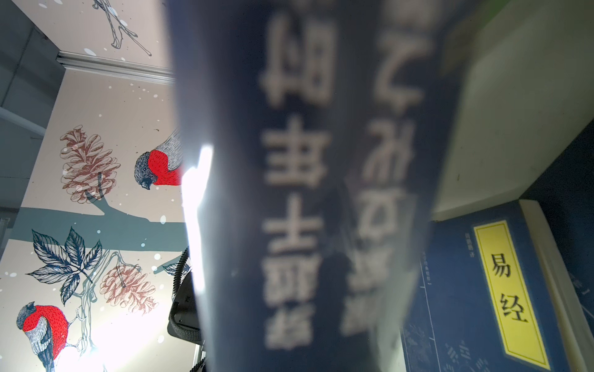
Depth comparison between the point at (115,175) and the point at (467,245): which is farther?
the point at (115,175)

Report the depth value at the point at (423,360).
0.258 m

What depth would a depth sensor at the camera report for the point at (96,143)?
0.678 m

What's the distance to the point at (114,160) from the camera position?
0.676 m

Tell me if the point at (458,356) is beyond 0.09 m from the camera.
yes

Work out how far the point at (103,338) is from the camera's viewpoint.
0.570 m

